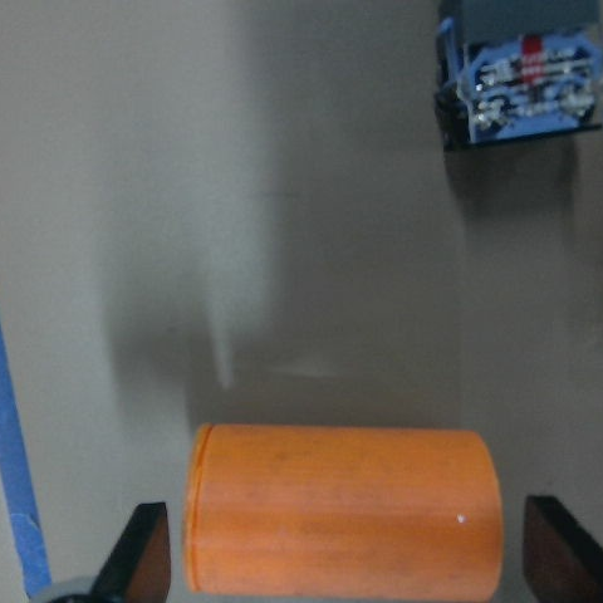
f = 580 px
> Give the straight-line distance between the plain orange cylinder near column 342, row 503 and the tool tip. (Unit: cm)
1.5 centimeters.
